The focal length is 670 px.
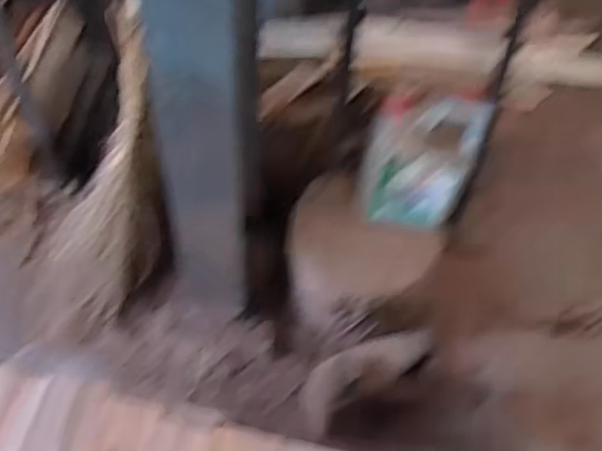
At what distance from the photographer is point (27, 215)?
5.356ft

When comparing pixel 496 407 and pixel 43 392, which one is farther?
pixel 496 407

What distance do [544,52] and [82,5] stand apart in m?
1.02

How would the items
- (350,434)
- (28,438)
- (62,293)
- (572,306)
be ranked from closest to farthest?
(28,438) < (350,434) < (62,293) < (572,306)

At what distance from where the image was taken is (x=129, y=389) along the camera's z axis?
1346 millimetres

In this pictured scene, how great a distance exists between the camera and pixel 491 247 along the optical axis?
1467 millimetres

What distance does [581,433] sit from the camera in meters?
1.38

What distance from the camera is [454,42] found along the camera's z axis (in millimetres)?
1233

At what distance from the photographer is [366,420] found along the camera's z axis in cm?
122.0

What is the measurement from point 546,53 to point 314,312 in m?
0.62

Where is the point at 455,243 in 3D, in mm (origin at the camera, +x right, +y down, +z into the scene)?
(315, 40, 1436)

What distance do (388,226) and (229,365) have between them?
45.3 centimetres

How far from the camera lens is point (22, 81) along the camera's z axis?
135.1 centimetres

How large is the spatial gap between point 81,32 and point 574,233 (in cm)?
122.2

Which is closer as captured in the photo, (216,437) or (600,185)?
(216,437)

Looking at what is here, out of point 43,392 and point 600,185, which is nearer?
point 43,392

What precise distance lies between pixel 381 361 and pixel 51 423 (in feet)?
1.70

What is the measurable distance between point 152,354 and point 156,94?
0.63 metres

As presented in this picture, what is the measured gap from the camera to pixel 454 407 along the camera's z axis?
53.41 inches

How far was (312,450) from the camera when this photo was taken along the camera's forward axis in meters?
0.85

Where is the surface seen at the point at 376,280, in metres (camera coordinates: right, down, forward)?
(0.135, 0.103, 1.250)

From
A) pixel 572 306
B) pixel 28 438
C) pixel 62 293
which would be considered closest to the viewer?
pixel 28 438

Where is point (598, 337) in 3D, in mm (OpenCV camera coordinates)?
(621, 240, 1475)
